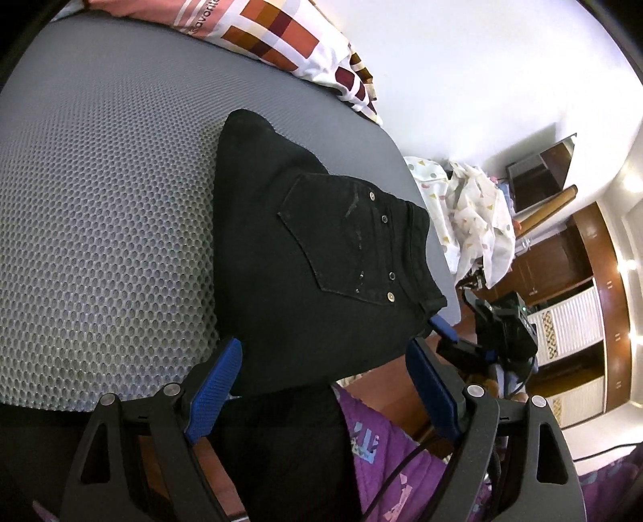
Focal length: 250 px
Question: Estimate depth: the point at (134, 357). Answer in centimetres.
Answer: 10.3 cm

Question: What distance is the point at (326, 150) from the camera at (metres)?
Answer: 0.341 m

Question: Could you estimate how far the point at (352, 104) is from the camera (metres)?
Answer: 0.511 m

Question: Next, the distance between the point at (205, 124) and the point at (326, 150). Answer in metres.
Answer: 0.193 m

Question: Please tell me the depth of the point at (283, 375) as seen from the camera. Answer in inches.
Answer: 5.6 in

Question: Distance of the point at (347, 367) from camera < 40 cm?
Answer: Yes

